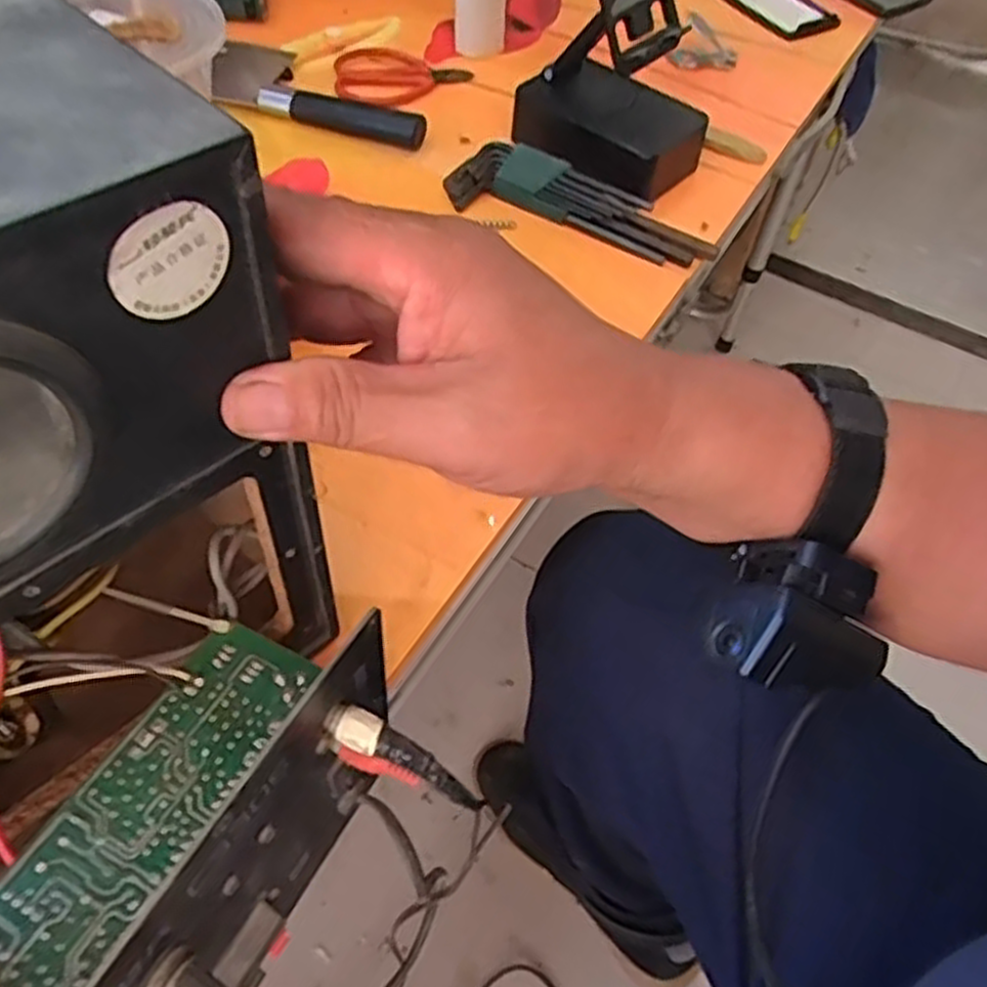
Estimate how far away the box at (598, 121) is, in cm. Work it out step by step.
Edges: (519, 85), (696, 167)
Real span ≈ 13.5 cm
Apparent span = √((696 - 519)² + (167 - 85)²) = 195 px
Focal length ≈ 810 px
Distance from the camera = focal length · real span / apparent span = 810 · 13.5 / 195 = 56.1 cm
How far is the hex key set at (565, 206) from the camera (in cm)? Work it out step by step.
Edges: (443, 179), (717, 253)
Real span ≈ 18.4 cm
Apparent span = √((717 - 443)² + (253 - 179)²) = 284 px
Distance from the camera = focal length · real span / apparent span = 810 · 18.4 / 284 = 52.5 cm
